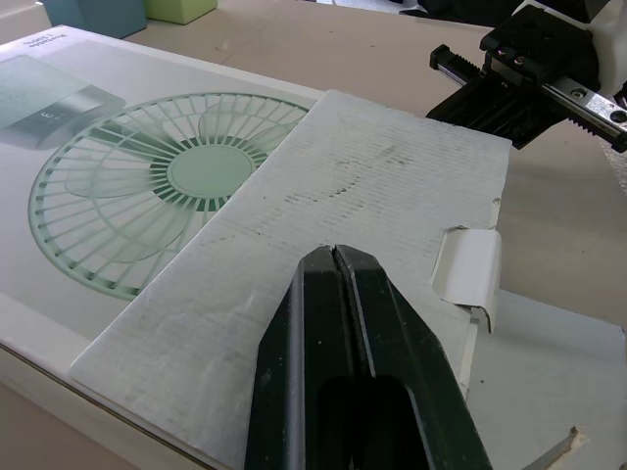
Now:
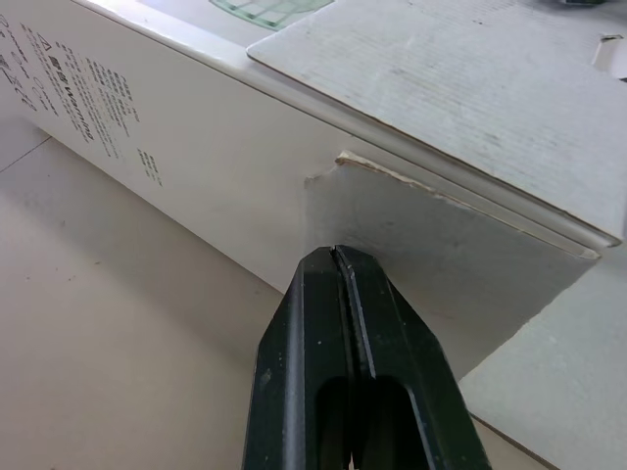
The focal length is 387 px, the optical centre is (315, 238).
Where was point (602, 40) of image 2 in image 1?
[446, 234]
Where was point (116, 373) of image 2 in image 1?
out of view
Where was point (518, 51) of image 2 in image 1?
hidden
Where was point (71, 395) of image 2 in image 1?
out of view
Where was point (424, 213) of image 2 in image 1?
out of view
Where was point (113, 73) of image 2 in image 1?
out of view
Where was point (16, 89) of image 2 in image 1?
out of view
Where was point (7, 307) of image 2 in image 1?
out of view
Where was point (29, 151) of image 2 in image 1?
out of view
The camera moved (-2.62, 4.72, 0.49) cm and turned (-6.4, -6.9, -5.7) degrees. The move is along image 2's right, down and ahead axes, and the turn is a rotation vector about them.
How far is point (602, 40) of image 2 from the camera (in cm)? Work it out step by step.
Match in image 1: (446, 234)
Lens distortion: small
With the camera's turn undone = (446, 234) rotated by (6.4, 6.9, 5.7) degrees = (503, 205)
Parallax in y = 205 − 40 = 165 px
Pixels from centre = 205 − 238 = -33 px
Depth = (focal length × move down − pixels from centre × move ahead) / parallax = (387 × 4.72 − (-33) × 0.49) / 165 = (1826.64 − (-16.17)) / 165 = 1842.81 / 165 = 11.2 cm
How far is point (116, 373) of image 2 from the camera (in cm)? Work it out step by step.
Match in image 1: out of view, so can't triangulate
Estimated depth ≈ 12.1 cm
